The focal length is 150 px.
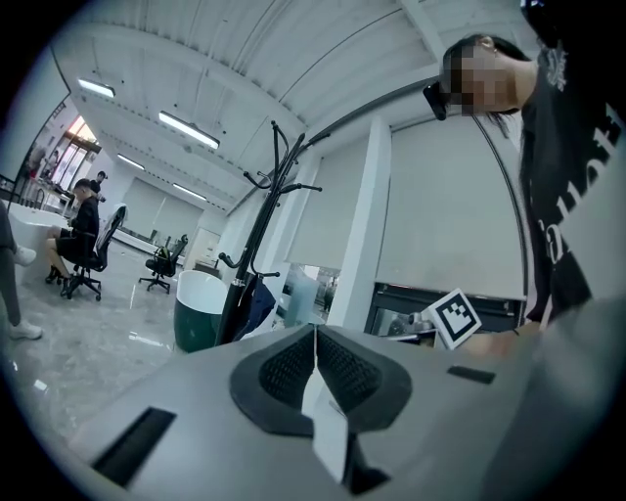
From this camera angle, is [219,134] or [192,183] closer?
[219,134]

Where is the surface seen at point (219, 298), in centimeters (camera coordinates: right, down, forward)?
(-118.3, 60.7, 161.0)

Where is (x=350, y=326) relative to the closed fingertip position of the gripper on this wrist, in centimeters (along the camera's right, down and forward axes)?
(17.2, 32.6, 56.8)

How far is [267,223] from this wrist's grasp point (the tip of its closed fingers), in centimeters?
51.7

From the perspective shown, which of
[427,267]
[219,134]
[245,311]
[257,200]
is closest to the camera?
[245,311]

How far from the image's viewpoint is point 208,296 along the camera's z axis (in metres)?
1.599

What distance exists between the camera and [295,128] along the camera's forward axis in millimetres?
1577

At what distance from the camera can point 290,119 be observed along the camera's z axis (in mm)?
1516

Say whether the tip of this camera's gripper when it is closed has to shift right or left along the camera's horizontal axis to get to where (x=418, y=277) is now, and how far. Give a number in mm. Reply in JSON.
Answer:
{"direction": "right", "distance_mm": 521}

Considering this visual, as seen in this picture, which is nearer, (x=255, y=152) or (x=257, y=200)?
(x=255, y=152)

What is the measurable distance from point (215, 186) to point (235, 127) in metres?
2.707

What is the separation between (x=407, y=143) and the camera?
962 mm

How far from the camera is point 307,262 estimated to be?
1211 millimetres

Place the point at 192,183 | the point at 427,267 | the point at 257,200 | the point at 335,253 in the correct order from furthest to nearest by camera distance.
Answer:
the point at 192,183 → the point at 257,200 → the point at 335,253 → the point at 427,267

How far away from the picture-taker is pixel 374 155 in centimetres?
87.9

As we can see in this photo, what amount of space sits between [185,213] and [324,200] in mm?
5384

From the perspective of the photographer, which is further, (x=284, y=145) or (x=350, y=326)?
(x=284, y=145)

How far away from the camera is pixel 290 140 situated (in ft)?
6.111

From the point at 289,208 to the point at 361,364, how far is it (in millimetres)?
1583

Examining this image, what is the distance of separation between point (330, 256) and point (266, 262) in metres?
0.714

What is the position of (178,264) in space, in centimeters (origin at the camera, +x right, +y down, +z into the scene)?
(-465.3, 49.1, 399.2)

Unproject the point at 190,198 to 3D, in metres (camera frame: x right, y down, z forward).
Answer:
(-4.262, -1.796, 4.033)

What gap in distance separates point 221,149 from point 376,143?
9.960ft

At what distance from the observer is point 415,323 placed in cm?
20.2

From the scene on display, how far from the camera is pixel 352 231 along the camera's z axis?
78.6 centimetres

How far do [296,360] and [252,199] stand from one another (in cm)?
364.8

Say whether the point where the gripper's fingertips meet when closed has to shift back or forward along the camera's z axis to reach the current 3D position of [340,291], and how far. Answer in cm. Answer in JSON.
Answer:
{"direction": "forward", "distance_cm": 59.3}
